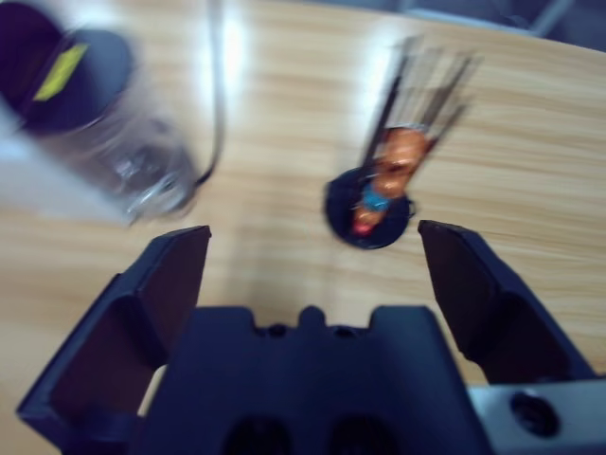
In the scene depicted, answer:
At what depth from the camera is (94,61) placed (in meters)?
0.21

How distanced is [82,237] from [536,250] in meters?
0.56

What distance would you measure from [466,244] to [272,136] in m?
0.35

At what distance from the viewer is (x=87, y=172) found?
0.833 feet

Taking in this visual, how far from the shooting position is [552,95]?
0.42 meters

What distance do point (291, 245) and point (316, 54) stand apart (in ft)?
1.00

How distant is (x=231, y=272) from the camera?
1.094 feet

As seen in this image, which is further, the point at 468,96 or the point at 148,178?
the point at 468,96

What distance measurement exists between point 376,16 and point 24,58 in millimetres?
471

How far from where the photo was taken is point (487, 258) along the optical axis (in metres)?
0.08

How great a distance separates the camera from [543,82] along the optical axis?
42.2 cm

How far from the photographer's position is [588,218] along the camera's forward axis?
0.36m

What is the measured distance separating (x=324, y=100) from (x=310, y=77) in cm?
4.7

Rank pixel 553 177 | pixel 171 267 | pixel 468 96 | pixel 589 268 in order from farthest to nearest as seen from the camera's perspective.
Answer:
pixel 468 96
pixel 553 177
pixel 589 268
pixel 171 267

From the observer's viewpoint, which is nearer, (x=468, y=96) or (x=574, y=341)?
(x=574, y=341)

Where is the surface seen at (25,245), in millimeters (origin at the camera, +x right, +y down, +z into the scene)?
(-354, 6, 339)

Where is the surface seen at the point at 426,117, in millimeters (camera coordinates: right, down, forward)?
(165, -177, 402)

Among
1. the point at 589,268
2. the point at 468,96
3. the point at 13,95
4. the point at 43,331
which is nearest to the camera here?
the point at 13,95

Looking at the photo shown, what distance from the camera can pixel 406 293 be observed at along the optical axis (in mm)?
329

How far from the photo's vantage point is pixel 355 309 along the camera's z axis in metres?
0.32

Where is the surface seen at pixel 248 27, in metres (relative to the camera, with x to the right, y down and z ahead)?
(-0.099, -0.340, 0.444)

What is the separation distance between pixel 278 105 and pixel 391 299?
12.06 inches

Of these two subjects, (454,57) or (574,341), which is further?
(454,57)
